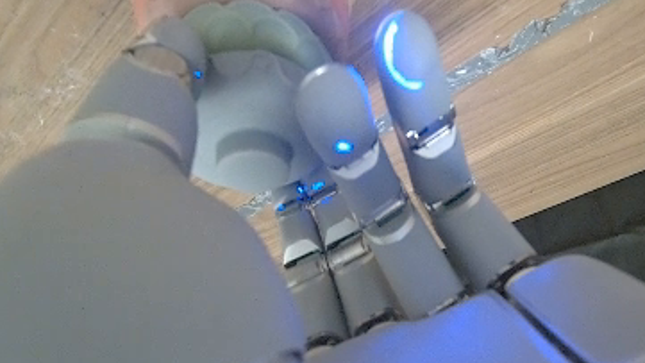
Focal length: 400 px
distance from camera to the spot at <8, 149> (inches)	10.6
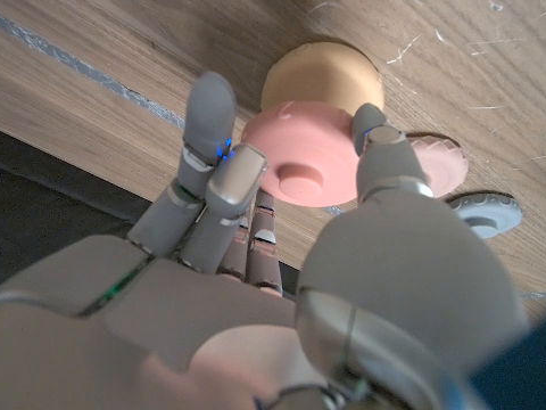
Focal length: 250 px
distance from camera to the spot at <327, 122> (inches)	4.9
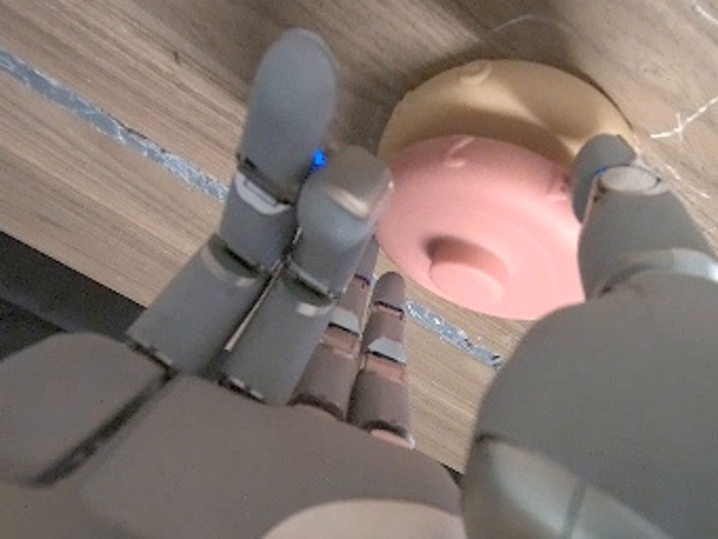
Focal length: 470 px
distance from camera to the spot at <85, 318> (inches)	16.7
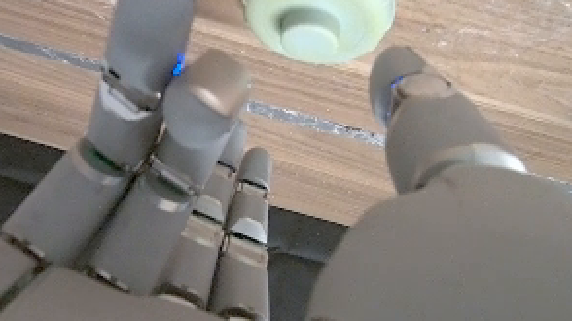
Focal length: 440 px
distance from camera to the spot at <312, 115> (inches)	12.2
